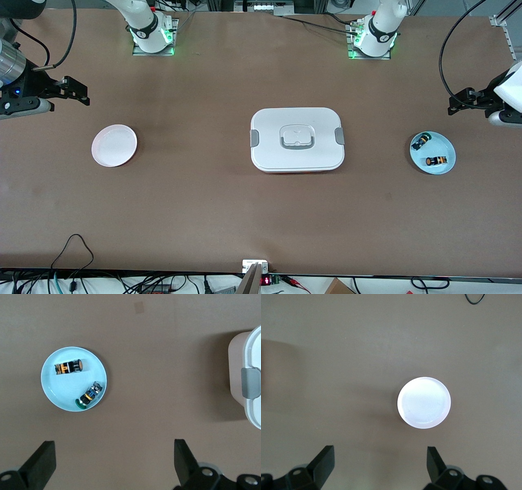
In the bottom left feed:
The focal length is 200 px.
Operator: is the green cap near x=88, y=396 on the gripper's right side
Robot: No
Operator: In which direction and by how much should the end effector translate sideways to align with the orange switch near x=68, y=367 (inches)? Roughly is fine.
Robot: 6in to the left
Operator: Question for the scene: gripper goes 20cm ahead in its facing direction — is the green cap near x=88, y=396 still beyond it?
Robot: Yes
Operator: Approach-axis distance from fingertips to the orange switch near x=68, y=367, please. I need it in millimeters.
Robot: 373mm
